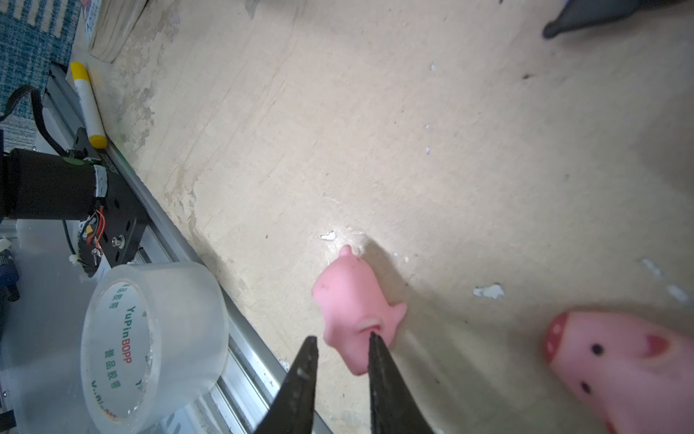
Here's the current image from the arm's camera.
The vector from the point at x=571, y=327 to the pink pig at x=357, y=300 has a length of 7.1 centimetres.
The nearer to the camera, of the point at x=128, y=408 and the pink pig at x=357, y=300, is the pink pig at x=357, y=300.
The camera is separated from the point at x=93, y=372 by 17.1 centimetres.
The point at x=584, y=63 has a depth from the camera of 8.9 centimetres.
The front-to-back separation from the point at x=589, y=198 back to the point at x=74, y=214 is 16.1 centimetres.
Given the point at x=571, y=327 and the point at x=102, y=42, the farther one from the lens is the point at x=102, y=42.
